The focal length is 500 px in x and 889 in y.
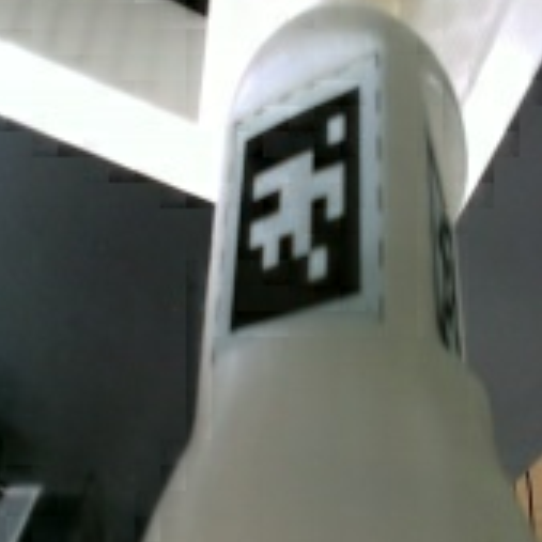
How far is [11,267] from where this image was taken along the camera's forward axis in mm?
266

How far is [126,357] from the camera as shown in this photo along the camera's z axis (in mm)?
300

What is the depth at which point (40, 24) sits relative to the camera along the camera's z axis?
6.26 inches

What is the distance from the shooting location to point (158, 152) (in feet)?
0.558

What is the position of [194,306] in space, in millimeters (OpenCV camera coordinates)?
(-41, 10, 269)

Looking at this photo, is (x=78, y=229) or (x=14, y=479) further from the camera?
(x=14, y=479)

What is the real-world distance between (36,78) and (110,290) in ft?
0.381

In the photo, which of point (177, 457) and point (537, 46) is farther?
point (177, 457)

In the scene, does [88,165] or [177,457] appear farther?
[177,457]

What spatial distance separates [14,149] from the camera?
224 mm

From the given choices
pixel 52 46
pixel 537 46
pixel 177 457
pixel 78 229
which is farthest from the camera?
pixel 177 457

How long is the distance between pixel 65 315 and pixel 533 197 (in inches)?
9.35

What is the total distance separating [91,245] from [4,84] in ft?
0.308

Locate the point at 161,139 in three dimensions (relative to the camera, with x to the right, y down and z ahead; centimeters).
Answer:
(-3.6, -2.4, 16.7)

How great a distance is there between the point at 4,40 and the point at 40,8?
0.040 ft

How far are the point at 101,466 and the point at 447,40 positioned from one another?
0.337 metres

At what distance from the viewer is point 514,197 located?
8.30 inches

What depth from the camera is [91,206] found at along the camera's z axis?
238 millimetres

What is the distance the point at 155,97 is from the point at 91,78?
0.019 m

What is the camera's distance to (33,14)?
16.0 cm

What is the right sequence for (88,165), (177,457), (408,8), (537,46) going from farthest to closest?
(177,457)
(88,165)
(537,46)
(408,8)

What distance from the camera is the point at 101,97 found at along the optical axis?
0.161 metres

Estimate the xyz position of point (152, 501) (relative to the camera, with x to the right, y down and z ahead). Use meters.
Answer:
(-0.092, 0.101, 0.403)
